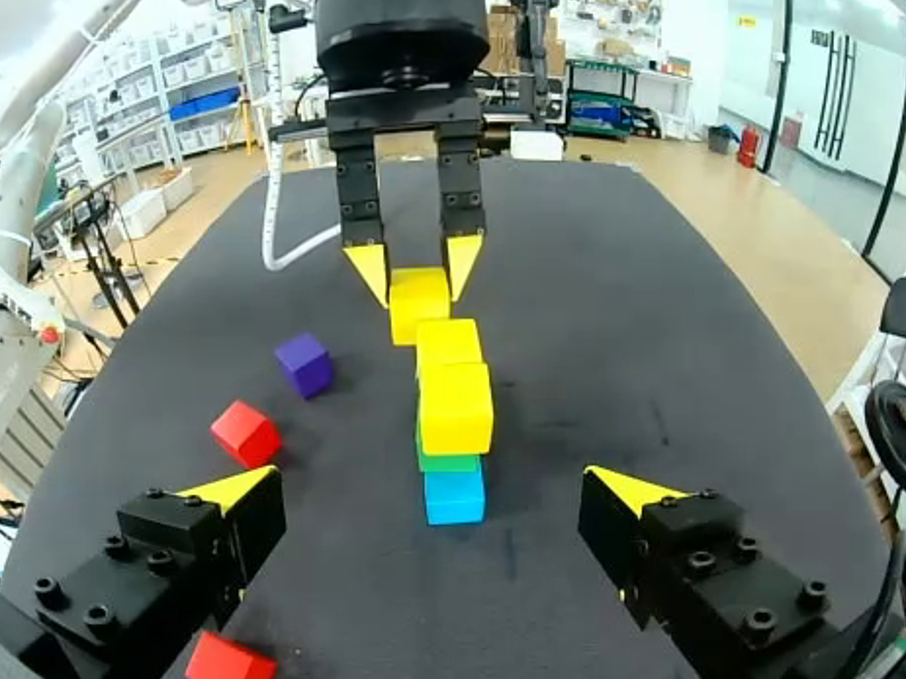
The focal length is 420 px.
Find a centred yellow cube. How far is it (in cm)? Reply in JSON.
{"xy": [458, 411], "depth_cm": 16.7}
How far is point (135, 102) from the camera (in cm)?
326.3
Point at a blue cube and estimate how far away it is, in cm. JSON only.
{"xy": [306, 362], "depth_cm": 27.2}
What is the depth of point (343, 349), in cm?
32.4
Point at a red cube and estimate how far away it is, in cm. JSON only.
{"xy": [245, 431], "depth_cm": 22.8}
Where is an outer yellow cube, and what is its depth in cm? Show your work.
Location: (445, 341)
Opposite edges: (417, 346), (477, 338)
Size in the image = sqrt((477 - 417)^2 + (346 - 338)^2) = 61 px
True size ≈ 2.9 cm
Distance = focal length * true size / size in the image = 420 * 2.9 / 61 = 20.0 cm
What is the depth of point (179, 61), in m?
3.073
